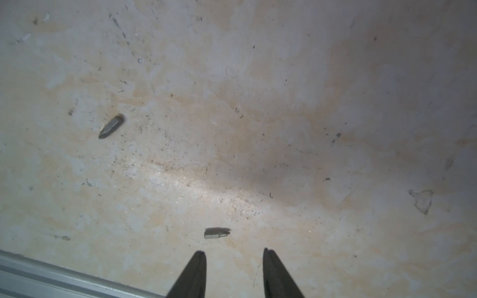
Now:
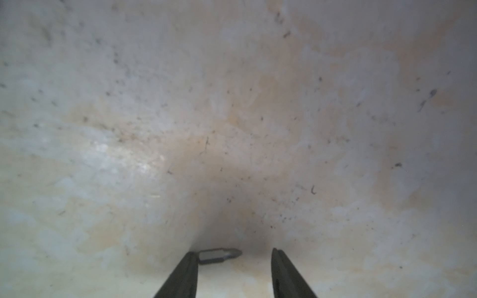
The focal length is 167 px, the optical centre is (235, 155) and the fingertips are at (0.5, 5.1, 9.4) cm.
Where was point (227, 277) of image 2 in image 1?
[223, 250]
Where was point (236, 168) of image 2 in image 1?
[222, 182]
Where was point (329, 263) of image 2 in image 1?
[293, 247]
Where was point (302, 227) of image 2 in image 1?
[268, 219]
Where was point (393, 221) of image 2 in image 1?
[336, 218]
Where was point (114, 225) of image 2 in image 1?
[161, 213]
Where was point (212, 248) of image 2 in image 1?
[212, 227]
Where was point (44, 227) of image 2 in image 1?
[130, 212]
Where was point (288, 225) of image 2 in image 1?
[258, 217]
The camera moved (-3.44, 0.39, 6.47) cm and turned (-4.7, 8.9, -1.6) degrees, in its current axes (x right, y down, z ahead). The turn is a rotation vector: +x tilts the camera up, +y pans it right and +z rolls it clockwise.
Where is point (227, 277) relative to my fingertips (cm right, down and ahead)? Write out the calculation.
In image 1: (223, 250)
Lens distortion: small
With the camera's turn undone = (223, 250) rotated by (4.7, -8.9, 1.6) degrees = (195, 234)
Shift in y = 234 − 277 = -43 px
Pixels from centre = 234 − 155 = 79 px
Depth = (focal length × move down − pixels from centre × move ahead) ÷ shift = (167 × 0.39 − 79 × 6.47) ÷ (-43) = (65.13 − 511.13) ÷ (-43) = -446 ÷ (-43) = 10.4 cm
Right of the camera ≈ -0.5 cm
Down from the camera ≈ 7.1 cm
Offset = (right, down, depth) − fingertips = (-0.5, 7.1, 10.4) − (0.5, 5.1, 9.4) = (-1.0, 2.0, 1.0) cm
Is that point where the fingertips would close? no
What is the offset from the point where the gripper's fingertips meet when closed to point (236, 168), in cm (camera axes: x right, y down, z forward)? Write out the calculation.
In image 1: (222, 182)
Lens distortion: small
With the camera's turn undone = (222, 182) rotated by (4.7, -8.9, 1.6) degrees = (195, 168)
Shift in x = 195 − 236 = -41 px
Pixels from centre = 195 − 235 = -40 px
Depth = (focal length × move right − pixels from centre × move ahead) ÷ shift = (167 × (-3.44) − (-40) × 6.47) ÷ (-41) = (-574.48 − (-258.8)) ÷ (-41) = -315.68 ÷ (-41) = 7.7 cm
Right of the camera = (x − centre x) × depth ÷ focal length = (236 − 235) × 7.7 ÷ 167 = 0.0 cm
Down from the camera = (y − centre y) × depth ÷ focal length = (168 − 155) × 7.7 ÷ 167 = 0.6 cm
Offset = (right, down, depth) − fingertips = (0.0, 0.6, 7.7) − (0.5, 5.1, 9.4) = (-0.5, -4.5, -1.7) cm
Is that point where the fingertips would close? no
